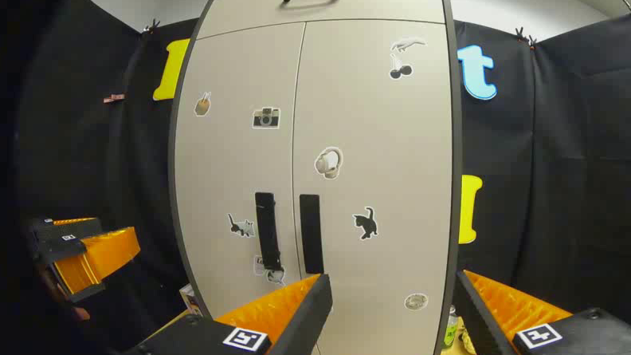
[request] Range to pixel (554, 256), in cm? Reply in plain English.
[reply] Pixel (554, 256) has a depth from the camera of 64.8 centimetres.
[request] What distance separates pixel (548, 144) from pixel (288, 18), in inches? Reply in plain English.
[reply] distance from pixel (548, 144) to pixel (288, 18) is roughly 40.4 inches
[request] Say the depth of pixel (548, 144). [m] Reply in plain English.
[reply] Pixel (548, 144) sits 0.682 metres from the camera.
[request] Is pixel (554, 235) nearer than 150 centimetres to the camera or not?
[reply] Yes.
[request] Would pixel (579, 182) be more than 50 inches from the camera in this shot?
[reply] No.
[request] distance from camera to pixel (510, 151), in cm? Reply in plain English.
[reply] Pixel (510, 151) has a depth from the camera of 74.2 centimetres.
